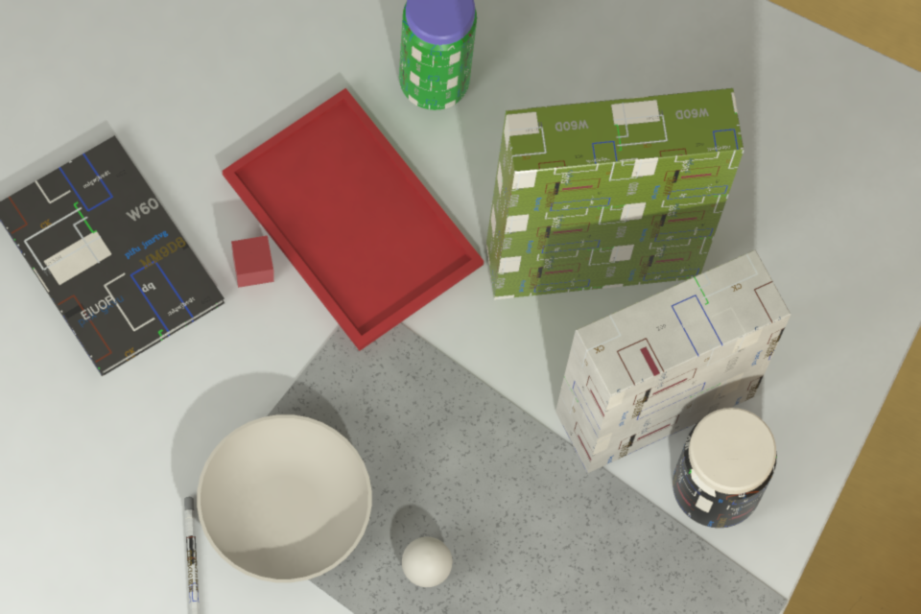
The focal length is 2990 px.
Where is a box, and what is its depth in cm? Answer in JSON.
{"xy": [670, 360], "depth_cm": 239.1}
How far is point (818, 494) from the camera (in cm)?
259.0
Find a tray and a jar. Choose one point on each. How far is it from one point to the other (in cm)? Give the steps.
Tray: at (352, 219), depth: about 265.1 cm
Jar: at (724, 467), depth: about 247.5 cm
Gap across the image: about 37.9 cm
Depth gap = 265.1 - 247.5 = 17.6 cm
Straight-line distance = sqrt(gap across the image^2 + depth gap^2) = sqrt(37.9^2 + 17.6^2) = 41.8 cm
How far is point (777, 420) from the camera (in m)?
2.611
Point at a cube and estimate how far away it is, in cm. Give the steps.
Pixel: (252, 261)
Edge pixels: (249, 238), (256, 284)
Apparent size = sqrt((256 - 249)^2 + (284 - 238)^2) = 47 px
Physical size: about 4.2 cm
Depth = focal length * physical size / apparent size = 2990 * 4.2 / 47 = 267.2 cm
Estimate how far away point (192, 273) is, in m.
2.619
